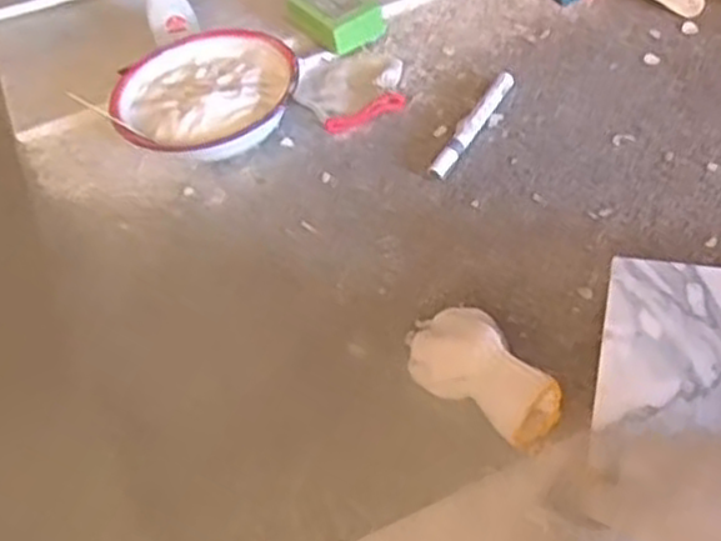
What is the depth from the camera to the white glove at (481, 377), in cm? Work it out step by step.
Edge pixels: (423, 321), (545, 439)
True size across the line of sight ≈ 11.5 cm
Size in pixels = √((545 - 423)² + (439 - 321)²) = 170 px
Focal length ≈ 890 px
Distance from the camera = focal length × true size / size in pixels = 890 × 11.5 / 170 = 60.2 cm
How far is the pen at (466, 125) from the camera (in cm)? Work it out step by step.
Edge pixels: (511, 74), (432, 177)
True size across the line of sight ≈ 11.5 cm
Size in pixels = √((511 - 432)² + (177 - 74)²) = 130 px
Distance from the camera = focal length × true size / size in pixels = 890 × 11.5 / 130 = 78.7 cm
